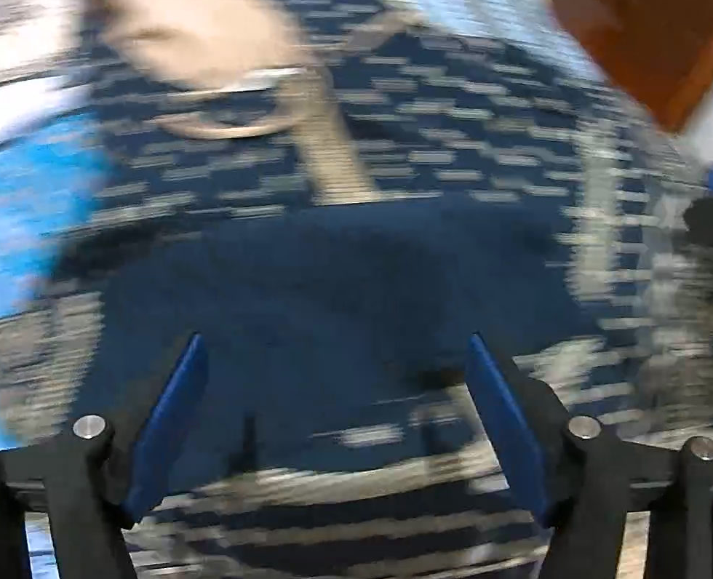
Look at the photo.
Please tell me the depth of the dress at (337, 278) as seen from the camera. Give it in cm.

23.9 centimetres from the camera.

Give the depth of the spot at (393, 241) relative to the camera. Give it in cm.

The spot at (393, 241) sits about 24.6 centimetres away.

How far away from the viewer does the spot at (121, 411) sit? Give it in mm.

78 millimetres.

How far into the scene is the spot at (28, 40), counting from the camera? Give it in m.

Roughly 0.324 metres from the viewpoint.

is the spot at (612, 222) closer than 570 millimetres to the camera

yes

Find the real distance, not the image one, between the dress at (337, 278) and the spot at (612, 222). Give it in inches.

7.3 inches

